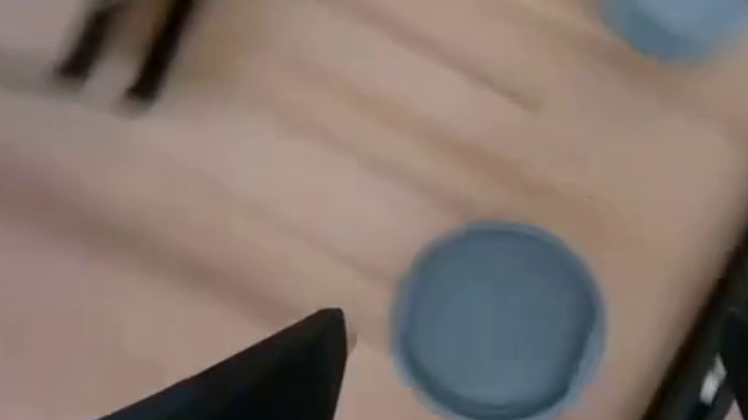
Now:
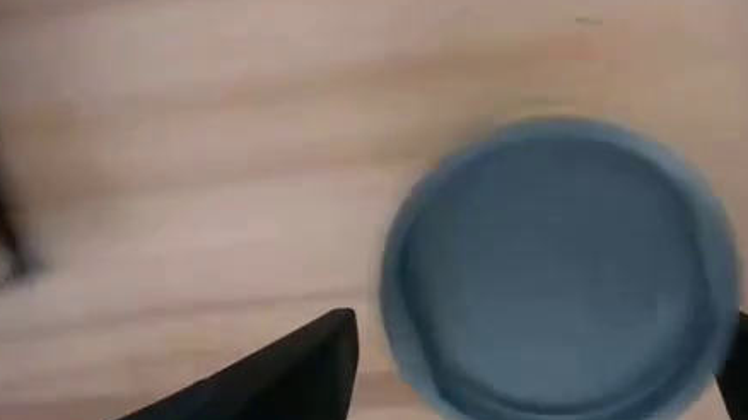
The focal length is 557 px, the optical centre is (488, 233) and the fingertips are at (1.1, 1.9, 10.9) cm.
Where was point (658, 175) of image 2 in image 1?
[584, 291]
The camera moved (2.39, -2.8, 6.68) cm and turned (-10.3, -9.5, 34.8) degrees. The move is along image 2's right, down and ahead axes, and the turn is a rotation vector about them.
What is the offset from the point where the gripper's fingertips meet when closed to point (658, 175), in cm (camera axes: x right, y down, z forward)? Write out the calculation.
Same point in image 1: (584, 291)
Lens distortion: small
Corrected for the turn = (584, 291) rotated by (10.3, 9.5, -34.8) degrees = (665, 100)
Shift in y = 100 − 175 = -75 px
Pixels from centre = 100 − 233 = -133 px
Depth = (focal length × move down − pixels from centre × move ahead) ÷ shift = (557 × (-2.8) − (-133) × 6.68) ÷ (-75) = (-1559.6 − (-888.44)) ÷ (-75) = -671.16 ÷ (-75) = 8.9 cm
Right of the camera = (x − centre x) × depth ÷ focal length = (658 − 488) × 8.9 ÷ 557 = 2.7 cm
Down from the camera = (y − centre y) × depth ÷ focal length = (175 − 233) × 8.9 ÷ 557 = -0.9 cm
From the fingertips = (right, down, depth) − fingertips = (2.7, -0.9, 8.9) − (1.1, 1.9, 10.9) = (1.6, -2.8, -2.0) cm
Between the fingers? no
